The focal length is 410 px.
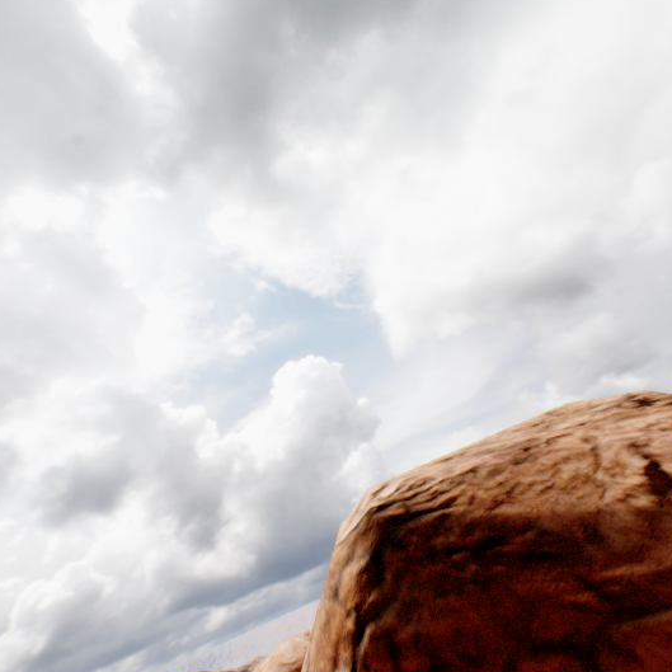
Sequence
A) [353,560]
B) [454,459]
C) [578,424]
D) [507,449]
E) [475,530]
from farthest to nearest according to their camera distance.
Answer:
[578,424]
[454,459]
[507,449]
[353,560]
[475,530]

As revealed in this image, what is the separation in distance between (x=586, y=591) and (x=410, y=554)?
6.15 ft

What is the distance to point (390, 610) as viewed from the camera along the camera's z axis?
16.0 ft

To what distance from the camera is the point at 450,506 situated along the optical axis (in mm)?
5679

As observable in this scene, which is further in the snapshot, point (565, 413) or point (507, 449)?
point (565, 413)

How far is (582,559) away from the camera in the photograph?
181 inches

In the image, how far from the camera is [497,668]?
4164 millimetres

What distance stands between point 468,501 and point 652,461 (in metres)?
2.83

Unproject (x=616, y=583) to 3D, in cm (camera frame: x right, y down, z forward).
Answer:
(292, 257, 432)

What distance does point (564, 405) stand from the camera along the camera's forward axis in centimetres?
1213

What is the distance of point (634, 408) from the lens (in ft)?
29.3

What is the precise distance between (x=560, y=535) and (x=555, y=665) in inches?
52.0

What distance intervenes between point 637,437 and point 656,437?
261 mm

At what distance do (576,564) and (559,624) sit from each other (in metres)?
0.69

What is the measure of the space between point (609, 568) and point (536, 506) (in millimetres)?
983

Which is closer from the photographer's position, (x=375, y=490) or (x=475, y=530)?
(x=475, y=530)

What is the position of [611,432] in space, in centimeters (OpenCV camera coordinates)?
(504, 176, 747)

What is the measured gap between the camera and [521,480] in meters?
6.11

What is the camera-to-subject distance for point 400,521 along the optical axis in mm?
5556

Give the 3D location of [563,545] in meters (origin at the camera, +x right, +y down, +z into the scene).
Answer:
(2.63, 2.42, 4.79)

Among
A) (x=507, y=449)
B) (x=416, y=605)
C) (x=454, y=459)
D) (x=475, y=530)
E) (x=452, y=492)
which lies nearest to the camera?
(x=416, y=605)

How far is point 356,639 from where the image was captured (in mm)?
4989

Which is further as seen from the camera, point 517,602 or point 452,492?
point 452,492
